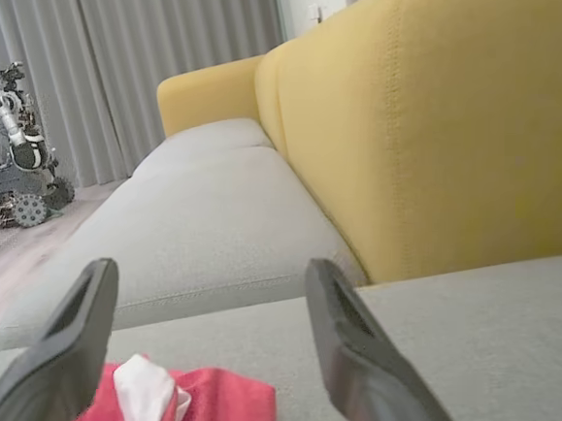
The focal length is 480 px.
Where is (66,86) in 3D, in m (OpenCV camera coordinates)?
(-1.669, -0.974, 3.585)

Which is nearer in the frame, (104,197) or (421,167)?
(421,167)

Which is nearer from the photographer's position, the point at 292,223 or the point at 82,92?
the point at 292,223

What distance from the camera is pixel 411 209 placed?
0.606 meters

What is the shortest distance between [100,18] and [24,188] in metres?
1.466

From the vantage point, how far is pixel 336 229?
833 mm

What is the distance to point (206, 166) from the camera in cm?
138.7

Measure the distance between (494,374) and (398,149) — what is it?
0.313 meters

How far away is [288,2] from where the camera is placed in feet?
10.116

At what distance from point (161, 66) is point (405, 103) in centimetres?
338.0

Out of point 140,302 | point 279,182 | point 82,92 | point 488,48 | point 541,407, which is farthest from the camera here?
point 82,92

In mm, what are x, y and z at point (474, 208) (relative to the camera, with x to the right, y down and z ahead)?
(221, -2, 597)

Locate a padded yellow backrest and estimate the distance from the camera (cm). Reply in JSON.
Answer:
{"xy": [456, 108], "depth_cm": 56.5}

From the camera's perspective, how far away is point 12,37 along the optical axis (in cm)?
345.5

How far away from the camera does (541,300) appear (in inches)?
16.74

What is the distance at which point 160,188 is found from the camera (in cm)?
119.8

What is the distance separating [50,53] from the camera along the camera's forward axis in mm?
3517

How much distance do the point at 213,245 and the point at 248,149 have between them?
2.997ft
